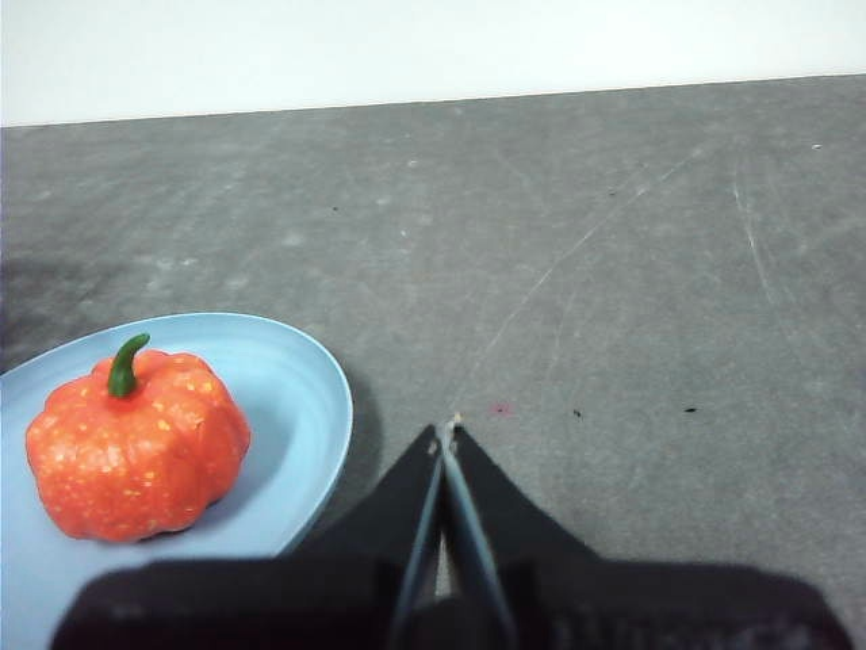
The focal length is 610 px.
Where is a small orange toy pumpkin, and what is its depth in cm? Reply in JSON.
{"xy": [137, 443], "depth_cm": 22.3}
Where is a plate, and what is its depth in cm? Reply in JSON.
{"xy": [287, 382], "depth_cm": 31.6}
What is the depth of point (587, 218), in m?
0.451
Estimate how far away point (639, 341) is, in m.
0.332
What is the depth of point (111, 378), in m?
0.239
